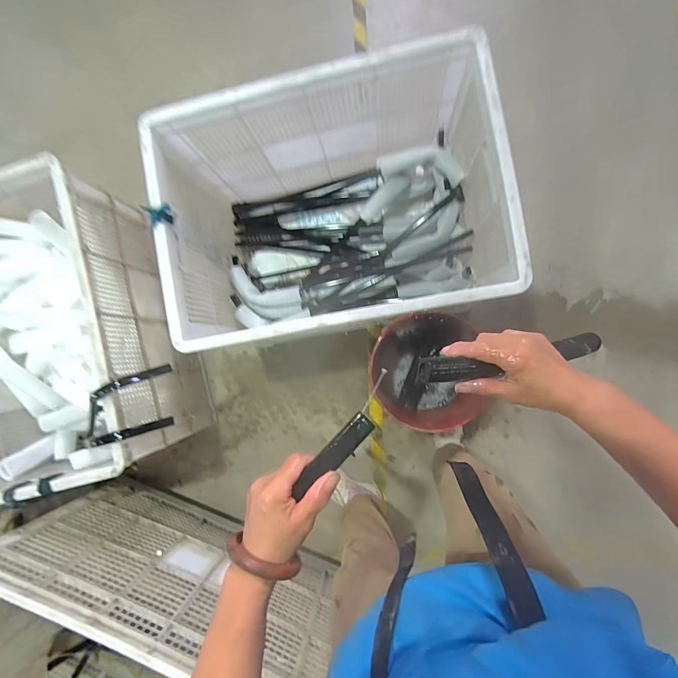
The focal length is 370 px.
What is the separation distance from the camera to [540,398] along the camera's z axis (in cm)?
40.2

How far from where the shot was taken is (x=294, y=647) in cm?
90.4

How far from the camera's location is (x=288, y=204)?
1.33 meters

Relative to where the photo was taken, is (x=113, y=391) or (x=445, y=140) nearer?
(x=113, y=391)

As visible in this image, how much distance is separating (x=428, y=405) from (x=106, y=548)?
38.91 inches

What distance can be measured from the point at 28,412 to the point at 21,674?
2.605 feet

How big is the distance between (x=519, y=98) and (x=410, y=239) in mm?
655

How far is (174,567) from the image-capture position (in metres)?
1.00

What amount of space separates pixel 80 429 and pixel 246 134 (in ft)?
3.70

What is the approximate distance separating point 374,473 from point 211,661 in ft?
3.33

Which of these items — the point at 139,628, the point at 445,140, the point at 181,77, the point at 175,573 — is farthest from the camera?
the point at 181,77

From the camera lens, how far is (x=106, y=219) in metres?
1.10

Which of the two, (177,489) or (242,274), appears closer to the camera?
(242,274)

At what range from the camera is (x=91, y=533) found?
1.05m

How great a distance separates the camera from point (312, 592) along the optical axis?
1093 millimetres

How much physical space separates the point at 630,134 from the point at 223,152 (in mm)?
1332

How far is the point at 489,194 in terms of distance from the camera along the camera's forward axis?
0.88 m

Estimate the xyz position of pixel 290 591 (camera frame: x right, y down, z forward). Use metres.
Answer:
(-0.142, 0.736, 1.077)

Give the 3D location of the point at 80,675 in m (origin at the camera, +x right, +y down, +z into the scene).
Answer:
(-0.876, 1.139, 1.254)

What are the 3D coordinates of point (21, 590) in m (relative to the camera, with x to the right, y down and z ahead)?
(-0.669, 0.531, 0.781)

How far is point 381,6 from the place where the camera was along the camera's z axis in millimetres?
1370

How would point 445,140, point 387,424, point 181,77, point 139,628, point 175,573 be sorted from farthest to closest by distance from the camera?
point 181,77 → point 387,424 → point 445,140 → point 175,573 → point 139,628

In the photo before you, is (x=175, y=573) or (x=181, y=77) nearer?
(x=175, y=573)
